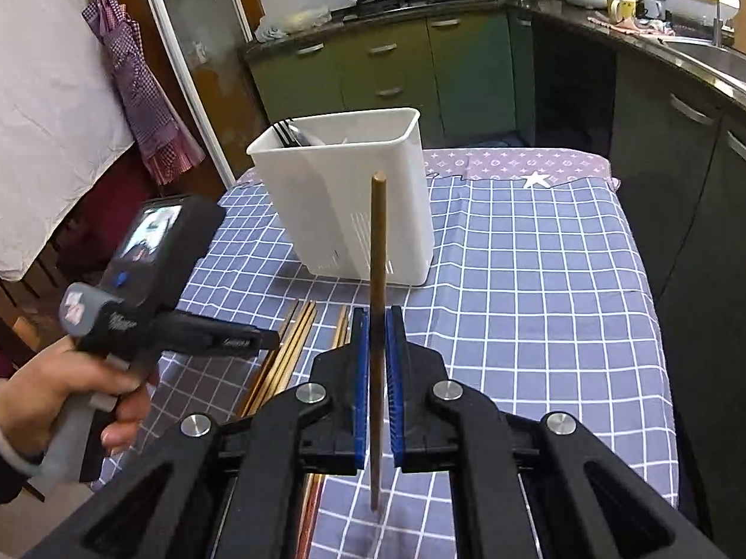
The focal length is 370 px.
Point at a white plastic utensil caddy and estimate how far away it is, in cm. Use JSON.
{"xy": [319, 188], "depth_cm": 29.9}
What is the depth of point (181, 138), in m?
1.235
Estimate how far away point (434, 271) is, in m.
0.359
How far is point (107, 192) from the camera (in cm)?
115.0
